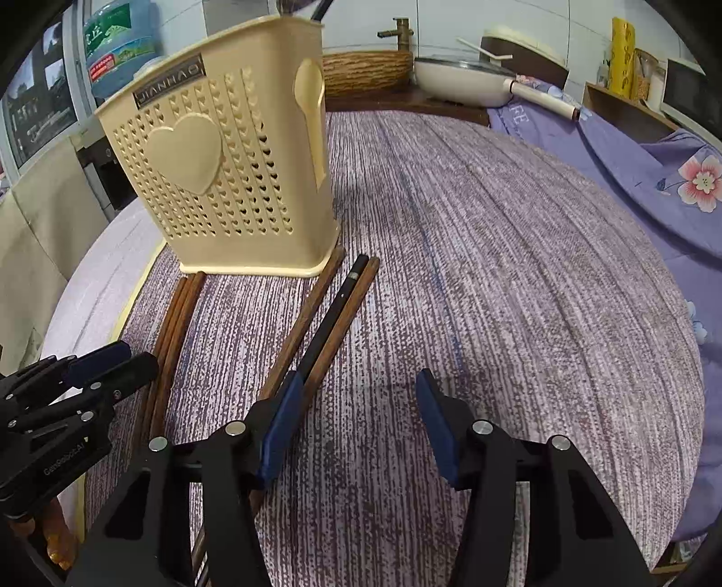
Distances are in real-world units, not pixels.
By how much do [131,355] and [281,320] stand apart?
4.85 inches

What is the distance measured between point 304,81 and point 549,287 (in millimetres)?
193

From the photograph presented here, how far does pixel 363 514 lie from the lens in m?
0.09

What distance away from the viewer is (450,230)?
0.659 feet

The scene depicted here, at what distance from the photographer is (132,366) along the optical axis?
11.2 centimetres

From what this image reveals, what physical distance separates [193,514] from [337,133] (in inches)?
18.22

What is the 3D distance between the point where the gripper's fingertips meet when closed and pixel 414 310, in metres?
0.05

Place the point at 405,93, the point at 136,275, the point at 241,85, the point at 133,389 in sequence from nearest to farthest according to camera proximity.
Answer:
the point at 241,85
the point at 133,389
the point at 136,275
the point at 405,93

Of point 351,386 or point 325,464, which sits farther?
point 351,386

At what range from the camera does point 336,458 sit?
109 mm

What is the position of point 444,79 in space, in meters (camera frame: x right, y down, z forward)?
(0.199, -0.537, 0.479)

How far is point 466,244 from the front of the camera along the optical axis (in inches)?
7.47

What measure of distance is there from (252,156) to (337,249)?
0.09 metres

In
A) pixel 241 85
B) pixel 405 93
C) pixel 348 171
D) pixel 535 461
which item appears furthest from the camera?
pixel 405 93

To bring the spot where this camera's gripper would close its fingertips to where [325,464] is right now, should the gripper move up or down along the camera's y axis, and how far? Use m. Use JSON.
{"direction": "down", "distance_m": 0.035}

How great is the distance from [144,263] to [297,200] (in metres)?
0.20

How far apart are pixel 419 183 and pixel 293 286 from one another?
16.7cm

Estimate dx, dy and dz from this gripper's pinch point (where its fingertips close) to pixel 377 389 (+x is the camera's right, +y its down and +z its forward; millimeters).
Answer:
(7, 5, 1)

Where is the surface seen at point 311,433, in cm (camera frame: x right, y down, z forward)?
(-2.3, 6.0, 11.8)

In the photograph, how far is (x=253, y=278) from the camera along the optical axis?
0.18 m

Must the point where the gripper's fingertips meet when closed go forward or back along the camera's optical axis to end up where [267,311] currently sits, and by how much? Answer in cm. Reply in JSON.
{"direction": "forward", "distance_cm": 3.5}

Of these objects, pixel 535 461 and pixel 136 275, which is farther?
pixel 136 275

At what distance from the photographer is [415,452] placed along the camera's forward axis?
0.11 m

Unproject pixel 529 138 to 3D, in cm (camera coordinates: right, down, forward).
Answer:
(39.8, -38.9, 47.6)

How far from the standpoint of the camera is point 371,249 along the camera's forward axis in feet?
0.63

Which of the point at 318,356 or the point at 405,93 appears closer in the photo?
the point at 318,356

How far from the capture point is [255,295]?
0.17 meters
